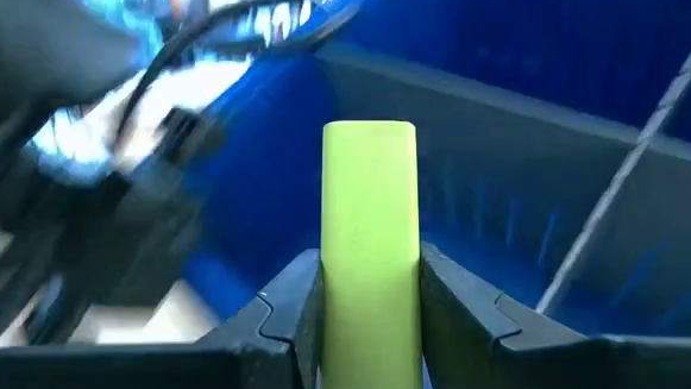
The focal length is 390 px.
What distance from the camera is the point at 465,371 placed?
6.7 cm

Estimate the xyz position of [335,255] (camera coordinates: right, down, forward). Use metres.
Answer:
(-0.003, 0.016, 0.099)

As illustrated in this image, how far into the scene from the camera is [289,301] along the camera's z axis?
0.071m

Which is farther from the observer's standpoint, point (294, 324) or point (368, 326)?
point (368, 326)

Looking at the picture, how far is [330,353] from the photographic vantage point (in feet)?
0.310

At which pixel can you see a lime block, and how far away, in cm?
[368, 252], 9.9 cm

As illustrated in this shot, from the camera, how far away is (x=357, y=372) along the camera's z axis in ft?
0.305

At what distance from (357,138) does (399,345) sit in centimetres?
5.4

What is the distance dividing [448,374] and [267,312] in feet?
0.122

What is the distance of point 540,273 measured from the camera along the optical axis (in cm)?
36.0

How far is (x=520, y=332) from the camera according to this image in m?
0.061

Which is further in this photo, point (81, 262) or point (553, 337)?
point (81, 262)

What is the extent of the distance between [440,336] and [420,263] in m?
0.021

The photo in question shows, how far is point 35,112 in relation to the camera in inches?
5.60

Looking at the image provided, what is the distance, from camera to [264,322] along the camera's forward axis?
63 millimetres

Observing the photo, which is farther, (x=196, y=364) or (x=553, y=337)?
(x=553, y=337)

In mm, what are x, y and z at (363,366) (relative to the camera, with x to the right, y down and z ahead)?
(4, 42, 93)
